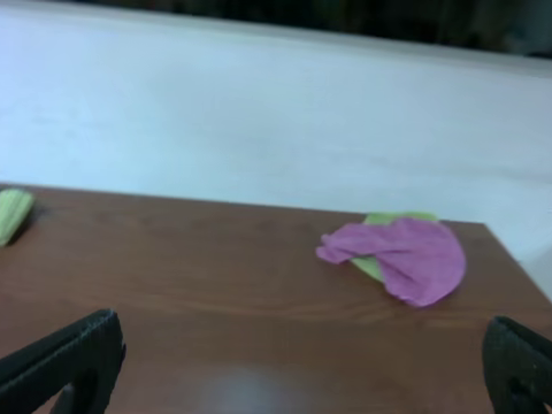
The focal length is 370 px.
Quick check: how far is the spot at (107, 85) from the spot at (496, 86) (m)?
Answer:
0.819 m
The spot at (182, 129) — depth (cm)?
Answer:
83.4 cm
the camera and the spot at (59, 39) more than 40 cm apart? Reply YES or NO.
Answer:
YES
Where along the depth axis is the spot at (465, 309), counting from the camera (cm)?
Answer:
62.8 cm
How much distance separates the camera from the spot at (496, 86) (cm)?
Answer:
75.9 cm
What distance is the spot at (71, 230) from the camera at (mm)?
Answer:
738 mm
